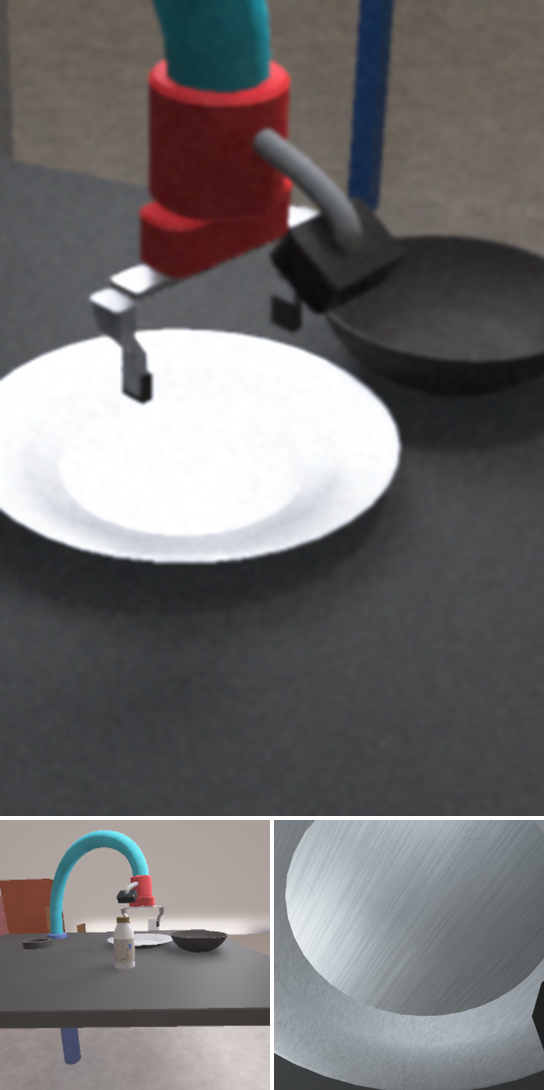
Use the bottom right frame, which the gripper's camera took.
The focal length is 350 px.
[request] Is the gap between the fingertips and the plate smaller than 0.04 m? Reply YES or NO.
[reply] NO
